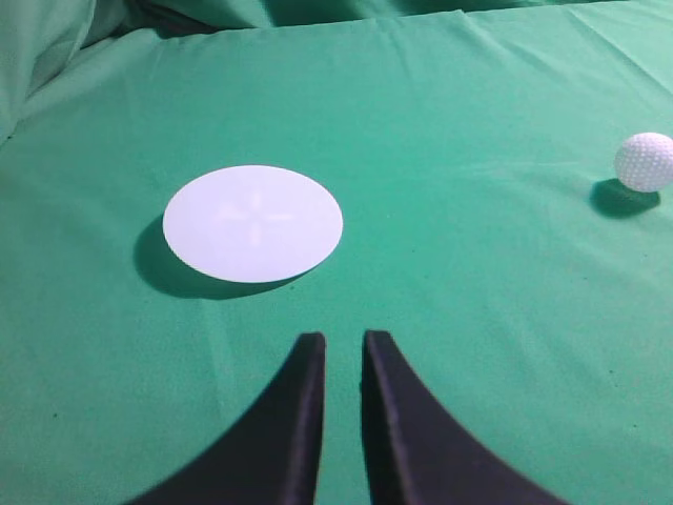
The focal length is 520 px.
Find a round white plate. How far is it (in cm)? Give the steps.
Position in the image: (248, 223)
Endpoints: (163, 224), (342, 224)
Span in pixels = 342 − 163 = 179 px
Actual span ≈ 11.5 cm
Depth = focal length × actual span ÷ span in pixels = 520 × 11.5 ÷ 179 = 33.4 cm
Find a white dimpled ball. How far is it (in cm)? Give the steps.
Position in the image: (644, 160)
Endpoints: (643, 133), (643, 192)
Span in pixels = 192 − 133 = 59 px
Actual span ≈ 3.8 cm
Depth = focal length × actual span ÷ span in pixels = 520 × 3.8 ÷ 59 = 33.5 cm
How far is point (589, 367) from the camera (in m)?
0.254
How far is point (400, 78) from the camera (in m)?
0.518
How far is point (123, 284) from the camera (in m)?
0.313
